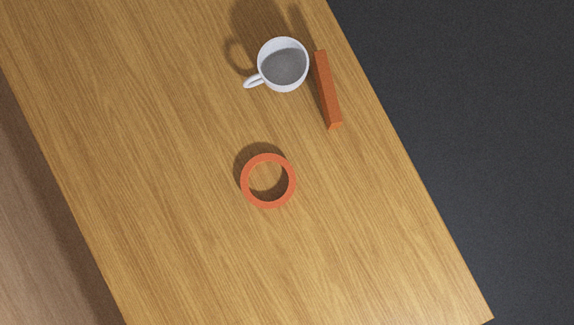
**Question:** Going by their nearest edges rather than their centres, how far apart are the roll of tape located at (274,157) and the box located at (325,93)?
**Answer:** Approximately 9.5 cm.

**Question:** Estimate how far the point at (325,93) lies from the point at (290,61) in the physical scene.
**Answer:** Approximately 12.7 cm.

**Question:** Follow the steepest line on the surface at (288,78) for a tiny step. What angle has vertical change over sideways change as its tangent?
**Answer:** Approximately 0 degrees.

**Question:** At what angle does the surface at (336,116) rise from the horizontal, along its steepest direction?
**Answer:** Approximately 0 degrees.

